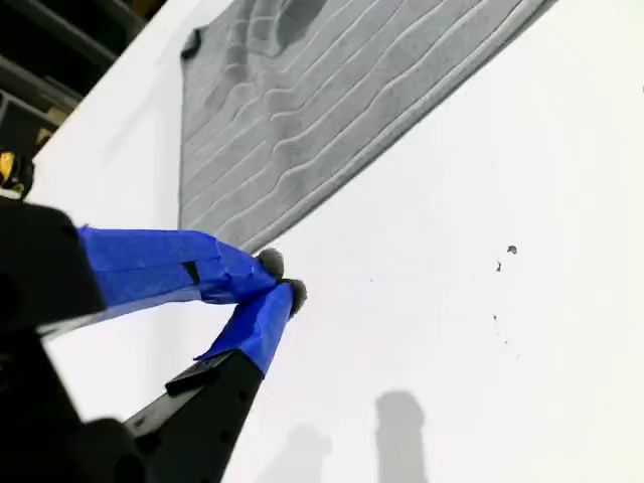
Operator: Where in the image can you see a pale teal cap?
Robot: Pale teal cap not visible.
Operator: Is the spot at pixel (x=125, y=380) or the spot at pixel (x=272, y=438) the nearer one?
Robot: The spot at pixel (x=272, y=438).
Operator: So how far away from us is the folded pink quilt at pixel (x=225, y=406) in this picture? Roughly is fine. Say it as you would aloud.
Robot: No folded pink quilt in this image.
